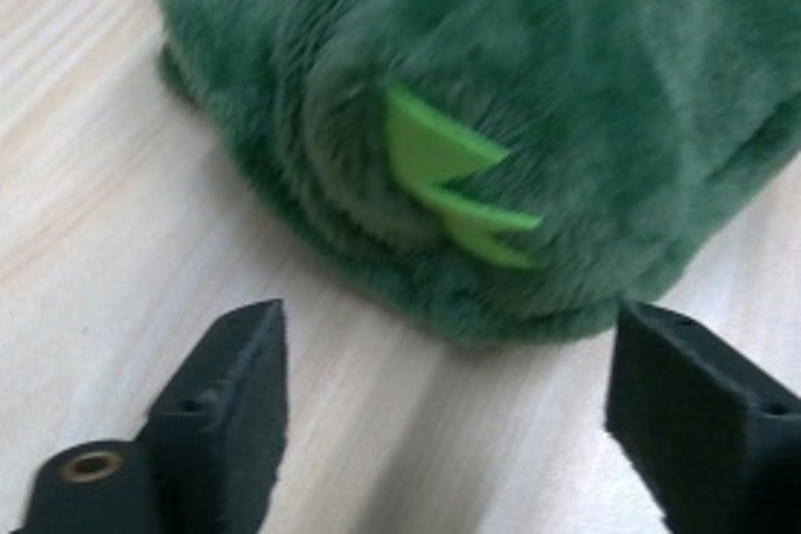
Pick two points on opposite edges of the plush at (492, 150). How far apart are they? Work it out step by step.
Physical span ~ 12.1 cm
Edges: (230, 150), (796, 150)
Apparent span = 796 - 230 = 566 px
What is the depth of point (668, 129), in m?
0.114
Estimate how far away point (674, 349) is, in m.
0.083
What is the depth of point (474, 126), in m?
0.109
